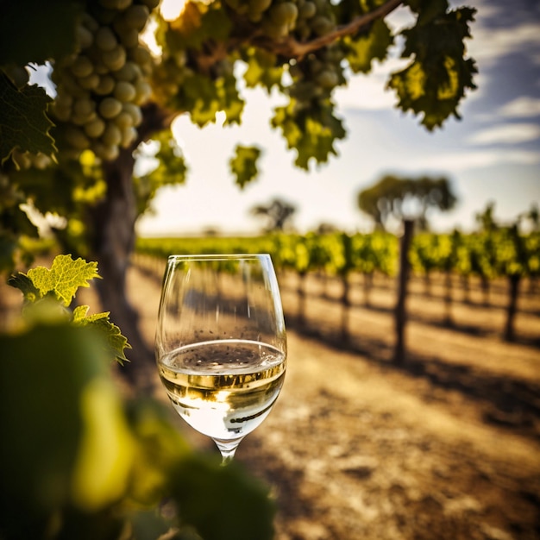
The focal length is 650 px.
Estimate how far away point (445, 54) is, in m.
0.43
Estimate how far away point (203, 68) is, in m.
0.56
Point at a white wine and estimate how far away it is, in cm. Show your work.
Position in the image: (223, 385)
Edges: (165, 386), (282, 383)
Size in the image = sqrt((282 - 165)^2 + (386 - 383)^2) = 117 px
Actual size ≈ 7.1 cm
Depth = focal length * actual size / size in the image = 650 * 7.1 / 117 = 39.4 cm
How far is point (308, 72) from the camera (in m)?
0.51
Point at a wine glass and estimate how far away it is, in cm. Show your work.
Position in the image: (221, 343)
Edges: (217, 255), (226, 462)
Size in the image = sqrt((226 - 217)^2 + (462 - 255)^2) = 207 px
Actual size ≈ 13.1 cm
Depth = focal length * actual size / size in the image = 650 * 13.1 / 207 = 41.1 cm
